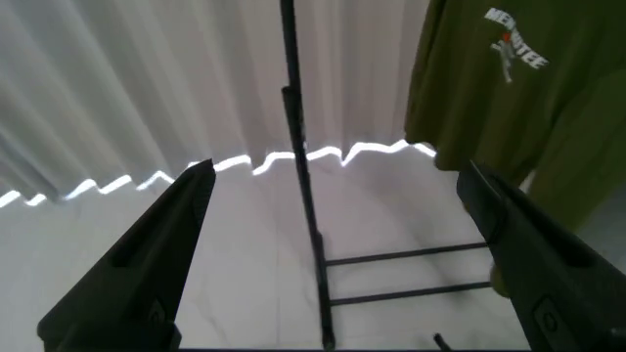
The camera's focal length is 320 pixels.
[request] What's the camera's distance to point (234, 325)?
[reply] about 101.9 cm
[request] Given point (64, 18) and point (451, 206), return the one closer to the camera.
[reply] point (64, 18)
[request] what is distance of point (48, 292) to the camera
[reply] about 115.8 cm
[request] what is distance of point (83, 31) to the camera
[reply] about 100.4 cm
